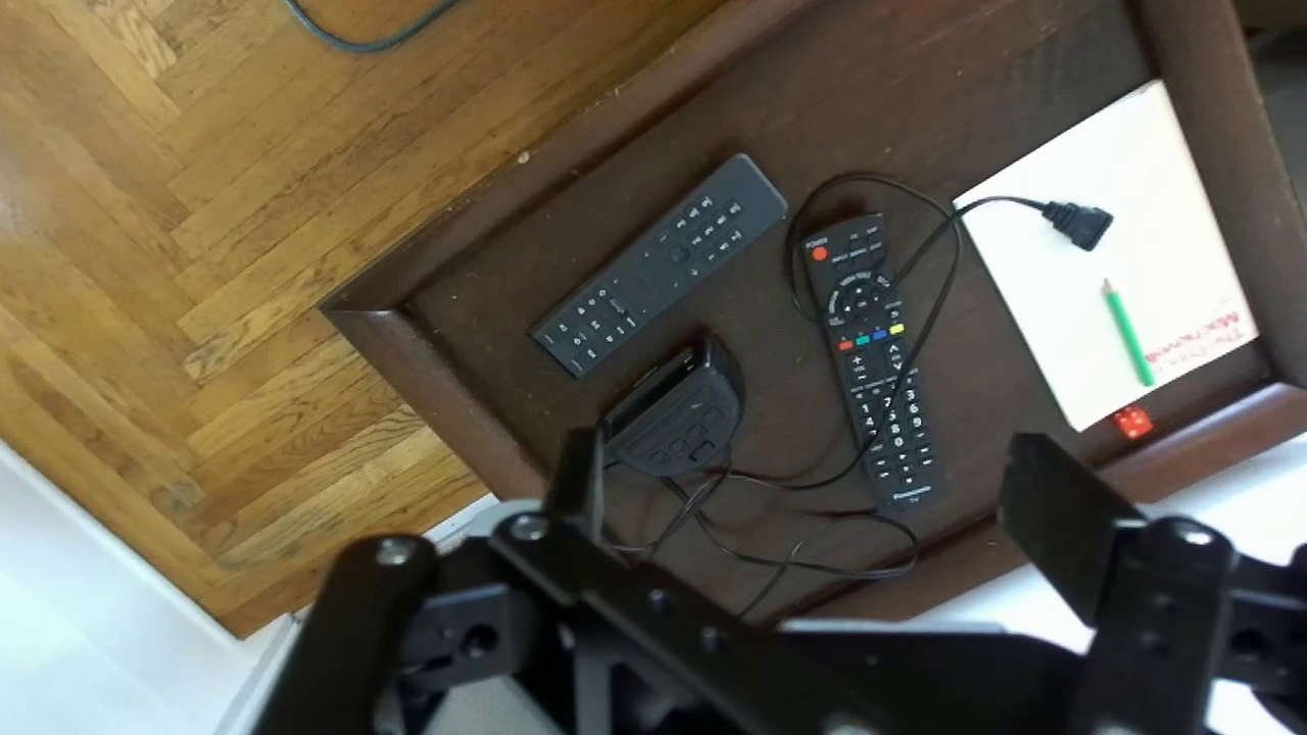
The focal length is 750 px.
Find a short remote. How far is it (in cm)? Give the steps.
Location: (732, 207)
Opposite edges: (550, 353), (767, 180)
Apparent span = sqrt((767 - 550)**2 + (353 - 180)**2) = 278 px
Real span ~ 17.0 cm
Distance from the camera = focal length * real span / apparent span = 750 * 17.0 / 278 = 45.9 cm
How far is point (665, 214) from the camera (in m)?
0.432
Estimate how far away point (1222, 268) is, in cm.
46.0
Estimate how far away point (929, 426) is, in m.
0.488
